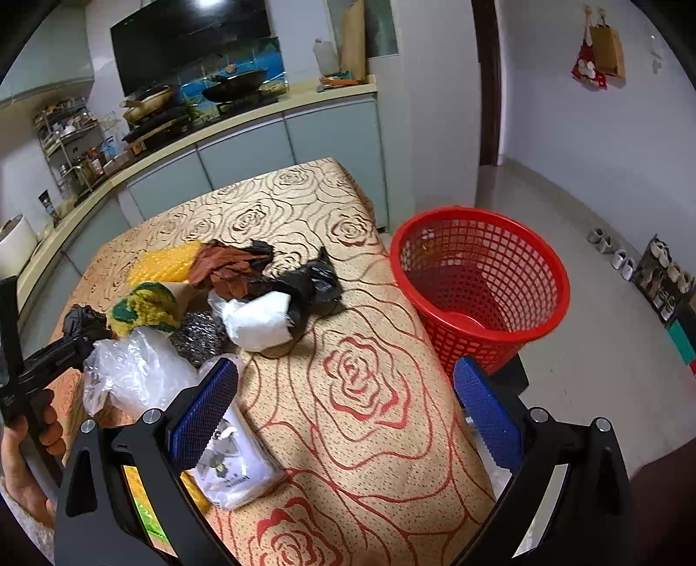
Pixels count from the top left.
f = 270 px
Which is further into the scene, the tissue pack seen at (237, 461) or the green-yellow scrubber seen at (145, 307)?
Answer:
The more distant is the green-yellow scrubber.
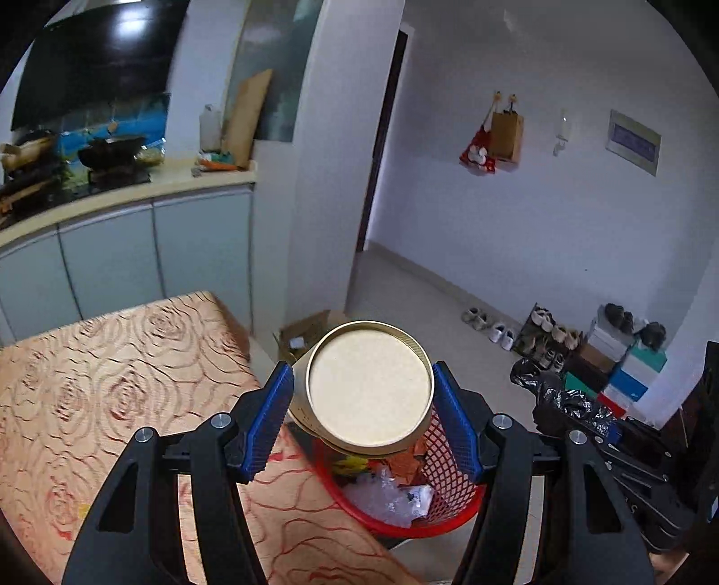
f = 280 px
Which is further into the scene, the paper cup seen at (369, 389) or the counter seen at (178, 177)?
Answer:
The more distant is the counter.
